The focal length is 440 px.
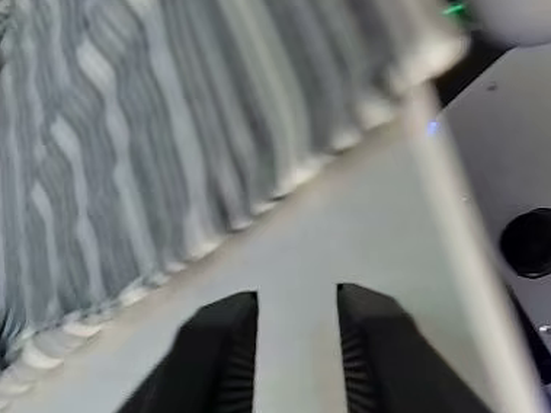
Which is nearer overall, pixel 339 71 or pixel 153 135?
pixel 339 71

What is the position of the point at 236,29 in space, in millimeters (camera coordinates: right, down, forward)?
(-15, -66, 182)

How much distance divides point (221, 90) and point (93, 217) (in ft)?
0.34

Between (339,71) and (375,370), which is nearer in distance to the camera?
(375,370)

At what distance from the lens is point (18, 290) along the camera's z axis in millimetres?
276

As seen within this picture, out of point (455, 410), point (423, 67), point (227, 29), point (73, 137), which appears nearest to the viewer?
point (455, 410)

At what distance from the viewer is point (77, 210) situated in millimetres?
244

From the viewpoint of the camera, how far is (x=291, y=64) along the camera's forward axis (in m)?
0.16

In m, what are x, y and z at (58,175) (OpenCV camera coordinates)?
(-0.129, -0.018, 0.267)

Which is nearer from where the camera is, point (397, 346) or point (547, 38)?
point (397, 346)

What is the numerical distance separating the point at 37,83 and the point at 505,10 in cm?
29.1

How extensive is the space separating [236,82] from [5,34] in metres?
0.30

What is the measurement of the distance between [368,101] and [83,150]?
172mm

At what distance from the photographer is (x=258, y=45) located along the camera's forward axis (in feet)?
0.57

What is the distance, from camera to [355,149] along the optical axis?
0.15 meters

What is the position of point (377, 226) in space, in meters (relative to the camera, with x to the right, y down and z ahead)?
(0.031, 0.006, 0.138)

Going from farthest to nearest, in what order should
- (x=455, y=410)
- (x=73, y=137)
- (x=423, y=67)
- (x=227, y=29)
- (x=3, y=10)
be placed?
(x=3, y=10) → (x=73, y=137) → (x=227, y=29) → (x=423, y=67) → (x=455, y=410)

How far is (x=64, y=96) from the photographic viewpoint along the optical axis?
0.27 m

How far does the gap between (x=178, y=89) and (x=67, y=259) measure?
11.7 centimetres

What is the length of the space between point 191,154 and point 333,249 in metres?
0.08

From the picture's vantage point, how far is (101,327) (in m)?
0.21

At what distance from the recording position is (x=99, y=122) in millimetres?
240

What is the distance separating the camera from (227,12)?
0.612 feet
